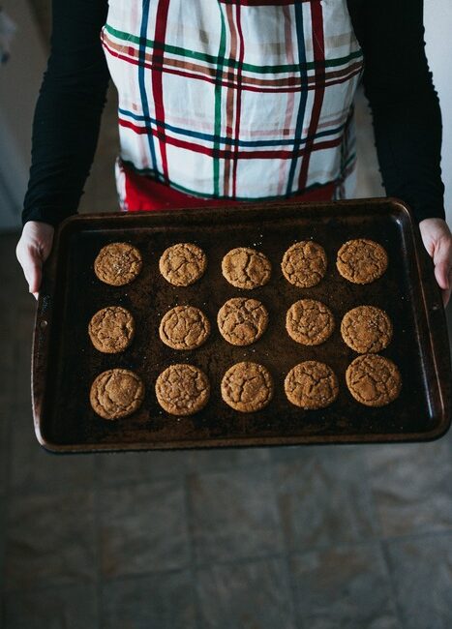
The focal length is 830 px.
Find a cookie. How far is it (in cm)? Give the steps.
Position in the image: (374, 380)
Opposite edges: (347, 367), (399, 393)
Size in pixels = sqrt((399 - 347)**2 + (393 - 367)**2) = 58 px
Physical size ~ 6.3 cm
Depth = focal length * physical size / size in pixels = 830 * 6.3 / 58 = 90.2 cm
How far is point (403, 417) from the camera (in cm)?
90.2
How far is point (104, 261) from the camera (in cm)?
96.9
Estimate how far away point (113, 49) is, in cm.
85.3
